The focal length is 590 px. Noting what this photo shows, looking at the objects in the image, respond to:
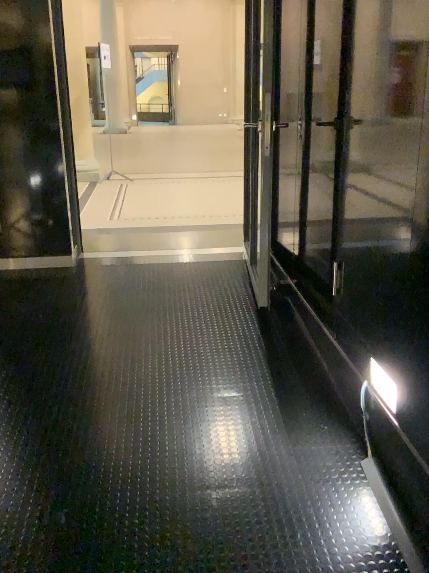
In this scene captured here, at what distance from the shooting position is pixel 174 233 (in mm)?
4935

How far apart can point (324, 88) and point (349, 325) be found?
1694 mm

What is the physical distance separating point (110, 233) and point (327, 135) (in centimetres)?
209

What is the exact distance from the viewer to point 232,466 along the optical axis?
2.28m

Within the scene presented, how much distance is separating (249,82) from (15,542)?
9.38 ft

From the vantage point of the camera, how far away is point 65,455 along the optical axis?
2352mm

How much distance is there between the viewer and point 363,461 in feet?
7.56

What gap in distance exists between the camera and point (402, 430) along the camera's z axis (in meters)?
1.97

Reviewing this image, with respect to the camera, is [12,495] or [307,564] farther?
[12,495]

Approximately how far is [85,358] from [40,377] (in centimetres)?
26

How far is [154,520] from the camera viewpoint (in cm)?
203

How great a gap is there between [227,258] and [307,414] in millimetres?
2103

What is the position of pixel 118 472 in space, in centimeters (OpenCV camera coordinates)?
(-37, 71, 226)

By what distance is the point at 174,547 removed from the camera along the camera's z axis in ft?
6.28

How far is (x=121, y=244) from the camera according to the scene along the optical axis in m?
4.81

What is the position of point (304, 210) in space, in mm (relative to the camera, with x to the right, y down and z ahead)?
(590, -493, 3851)

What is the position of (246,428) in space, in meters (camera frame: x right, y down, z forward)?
(0.14, 0.60, 2.51)

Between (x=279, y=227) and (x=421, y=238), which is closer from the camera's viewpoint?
(x=421, y=238)

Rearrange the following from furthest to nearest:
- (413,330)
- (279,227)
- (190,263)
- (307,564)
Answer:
1. (190,263)
2. (279,227)
3. (413,330)
4. (307,564)

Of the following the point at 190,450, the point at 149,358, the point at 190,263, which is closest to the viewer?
the point at 190,450

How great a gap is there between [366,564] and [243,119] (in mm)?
2752

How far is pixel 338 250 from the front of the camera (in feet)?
8.80
